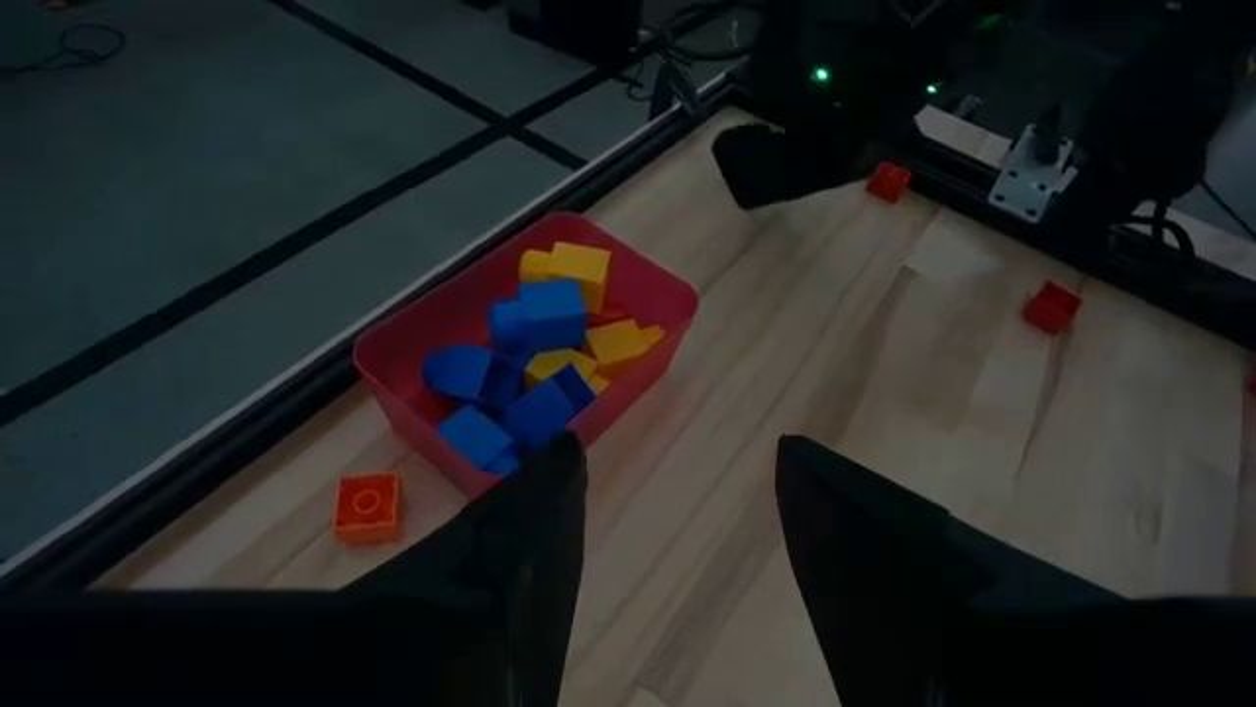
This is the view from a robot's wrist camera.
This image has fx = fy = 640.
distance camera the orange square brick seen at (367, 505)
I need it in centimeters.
34.9

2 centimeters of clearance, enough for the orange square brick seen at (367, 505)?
no

